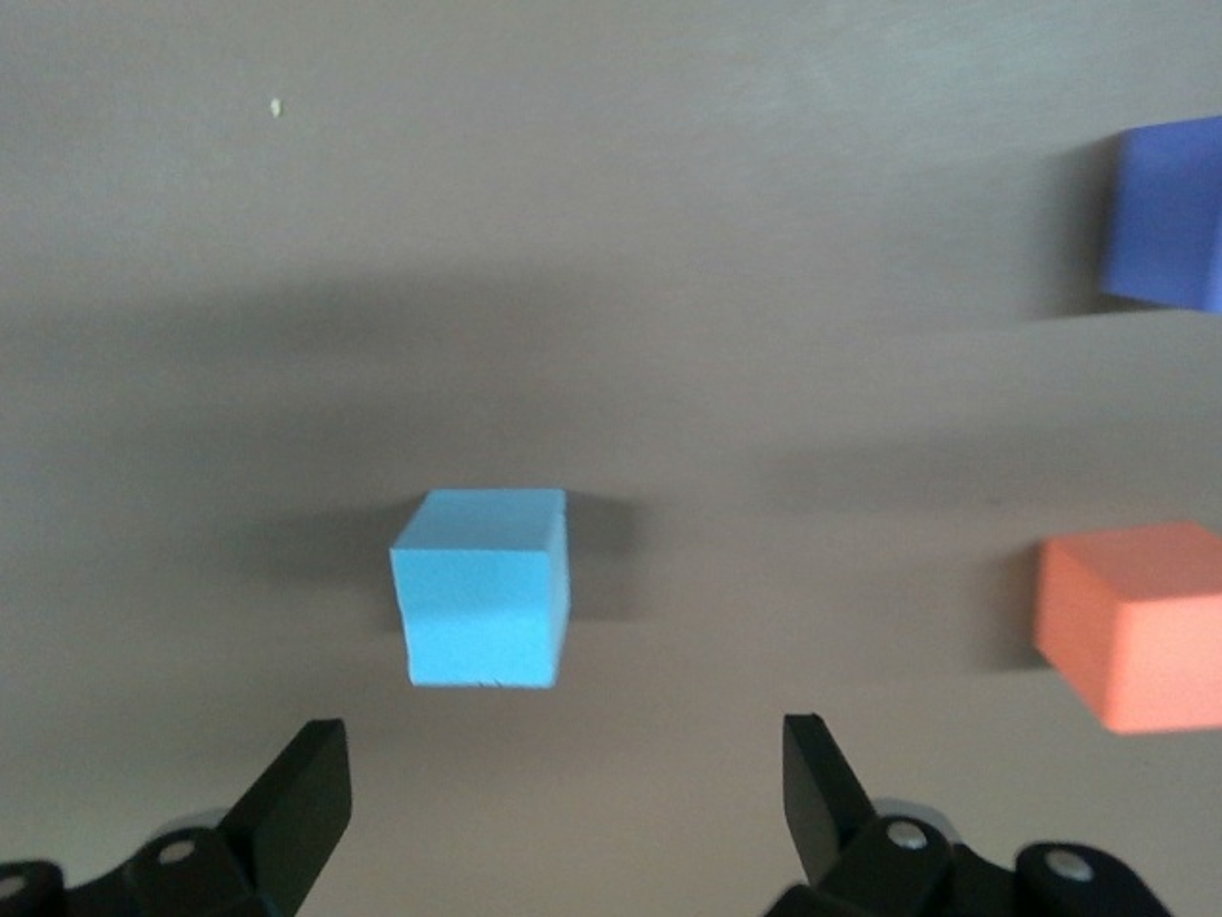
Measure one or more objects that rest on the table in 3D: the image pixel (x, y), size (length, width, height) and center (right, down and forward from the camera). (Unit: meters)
1. light blue cube: [480, 575]; [0.058, 0.056, 0.069]; [-0.046, 0.046, 0.300] m

